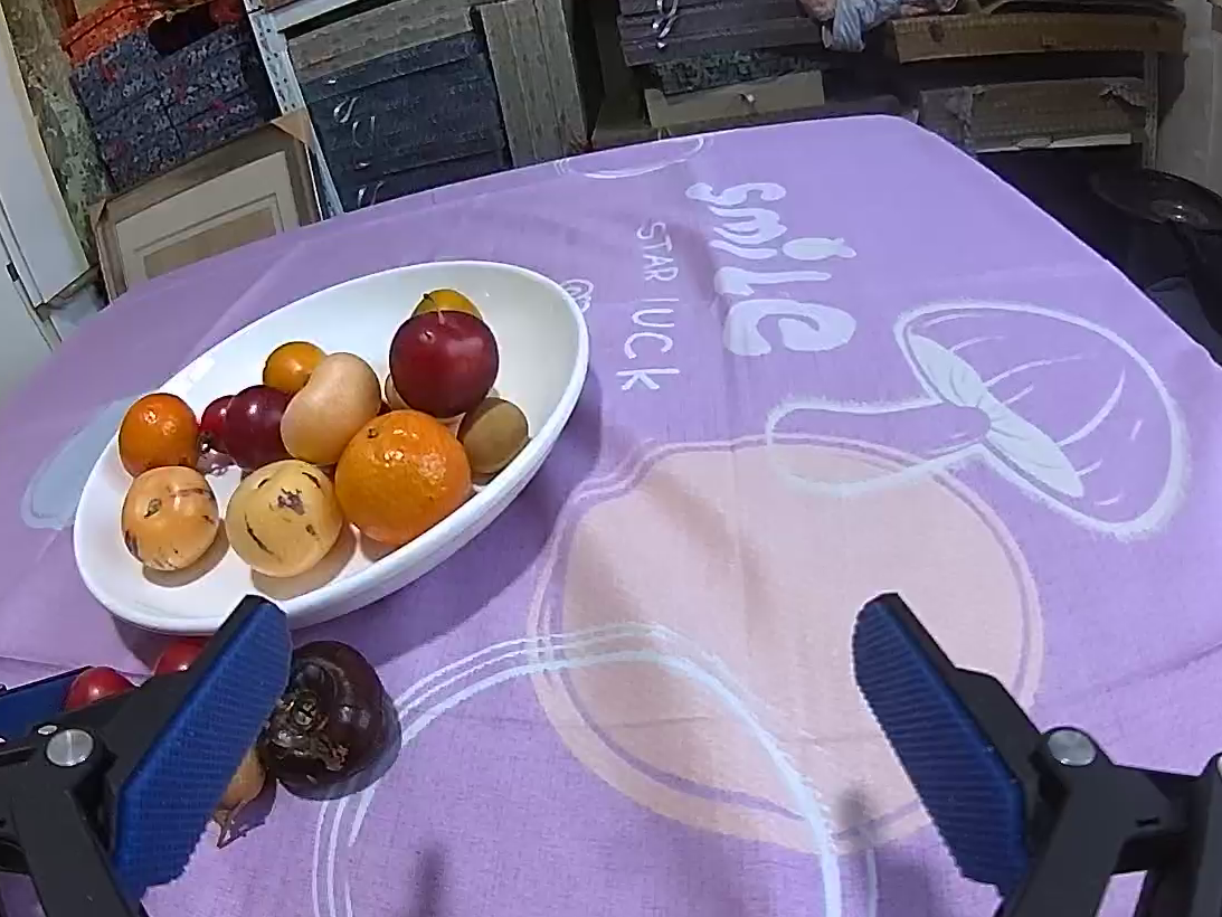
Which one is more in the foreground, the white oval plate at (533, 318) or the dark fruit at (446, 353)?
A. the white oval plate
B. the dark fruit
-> B
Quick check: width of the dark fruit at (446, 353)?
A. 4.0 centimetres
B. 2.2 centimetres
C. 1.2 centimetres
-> A
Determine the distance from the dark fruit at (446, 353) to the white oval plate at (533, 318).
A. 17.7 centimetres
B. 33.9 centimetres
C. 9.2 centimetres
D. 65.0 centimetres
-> C
